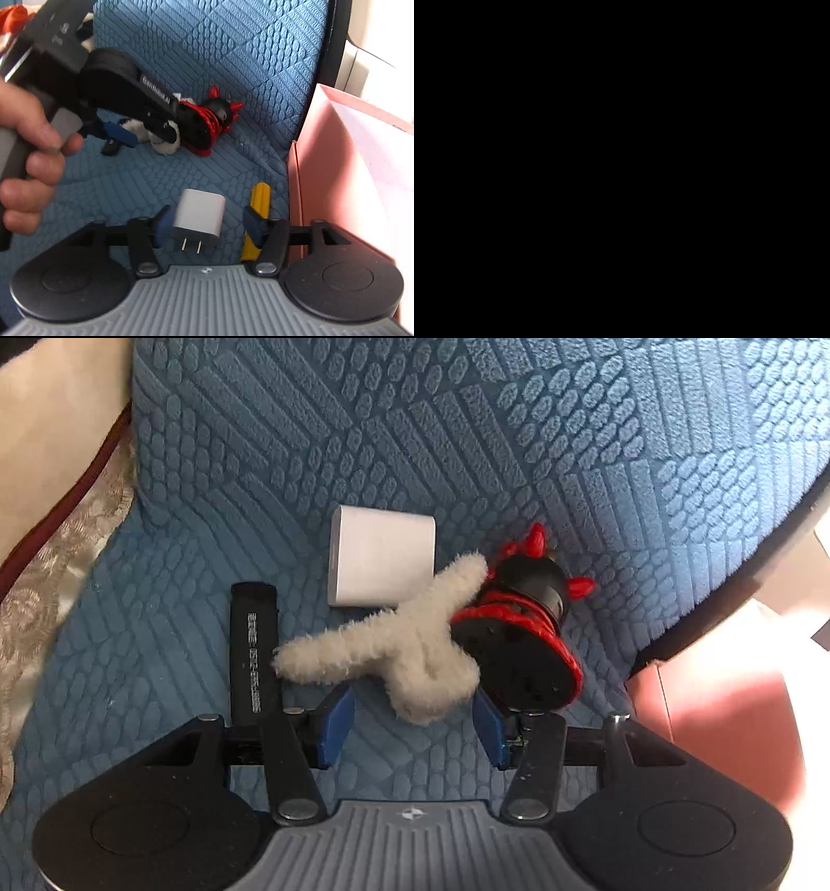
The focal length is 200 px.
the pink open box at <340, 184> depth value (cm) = 11.5
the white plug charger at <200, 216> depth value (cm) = 17.1
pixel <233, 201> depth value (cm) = 21.5
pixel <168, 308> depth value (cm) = 4.2
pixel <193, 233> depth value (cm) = 16.4
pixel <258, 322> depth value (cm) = 3.7
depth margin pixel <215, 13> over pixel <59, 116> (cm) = 8.9
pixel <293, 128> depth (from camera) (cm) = 25.2
